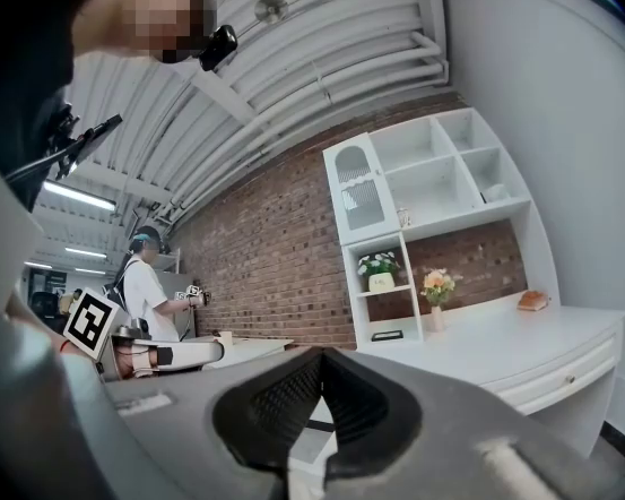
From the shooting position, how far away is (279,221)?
1.518m

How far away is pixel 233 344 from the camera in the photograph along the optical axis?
46.06 inches

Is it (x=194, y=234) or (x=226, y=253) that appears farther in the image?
(x=194, y=234)

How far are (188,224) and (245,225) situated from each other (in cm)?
159.6

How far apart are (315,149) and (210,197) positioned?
1662 millimetres

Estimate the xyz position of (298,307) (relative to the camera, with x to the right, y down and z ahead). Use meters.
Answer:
(-0.106, 0.432, 1.254)

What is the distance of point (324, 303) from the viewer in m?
1.165

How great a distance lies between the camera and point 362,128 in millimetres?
1342

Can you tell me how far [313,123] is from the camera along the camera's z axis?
1417 millimetres

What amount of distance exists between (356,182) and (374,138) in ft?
1.202

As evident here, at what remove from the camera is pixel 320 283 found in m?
1.213

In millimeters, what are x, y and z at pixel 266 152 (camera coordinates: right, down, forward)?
(-488, -1018, 1647)

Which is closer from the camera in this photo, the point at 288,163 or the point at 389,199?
the point at 389,199

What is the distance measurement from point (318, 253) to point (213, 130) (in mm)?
1893

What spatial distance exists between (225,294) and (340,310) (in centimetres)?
126.7

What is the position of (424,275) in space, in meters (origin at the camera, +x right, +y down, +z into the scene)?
(0.670, 0.147, 0.899)

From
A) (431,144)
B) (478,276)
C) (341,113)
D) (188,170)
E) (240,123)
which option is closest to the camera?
(478,276)

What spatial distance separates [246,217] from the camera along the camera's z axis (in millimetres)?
1751

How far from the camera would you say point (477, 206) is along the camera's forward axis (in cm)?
58.4

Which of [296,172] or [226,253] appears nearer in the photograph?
[296,172]

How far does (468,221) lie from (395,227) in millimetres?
425

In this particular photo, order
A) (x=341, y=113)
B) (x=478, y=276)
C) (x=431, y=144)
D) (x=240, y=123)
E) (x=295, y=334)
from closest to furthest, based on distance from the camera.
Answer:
(x=478, y=276), (x=431, y=144), (x=295, y=334), (x=341, y=113), (x=240, y=123)

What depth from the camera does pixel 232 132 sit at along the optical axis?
1.736 m
